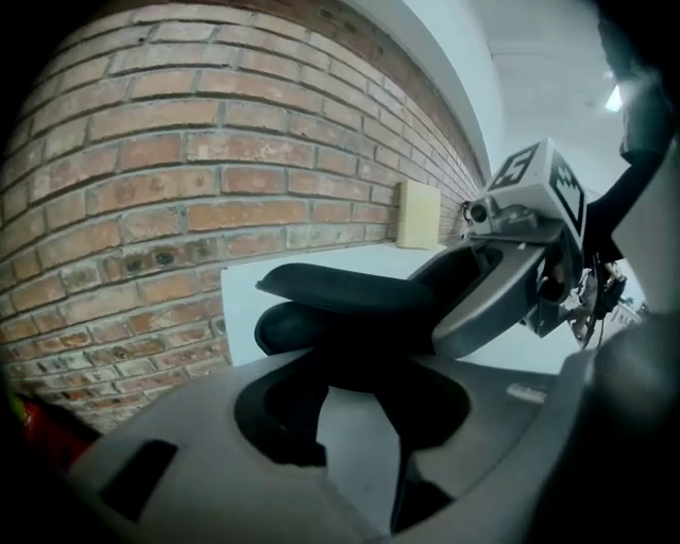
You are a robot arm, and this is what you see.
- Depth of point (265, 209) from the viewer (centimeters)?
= 27.7
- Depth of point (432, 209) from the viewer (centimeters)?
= 50.4
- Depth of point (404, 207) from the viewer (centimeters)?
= 48.1
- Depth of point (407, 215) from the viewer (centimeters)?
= 48.1
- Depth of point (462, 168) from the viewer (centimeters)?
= 83.9
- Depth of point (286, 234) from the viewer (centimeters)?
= 32.3
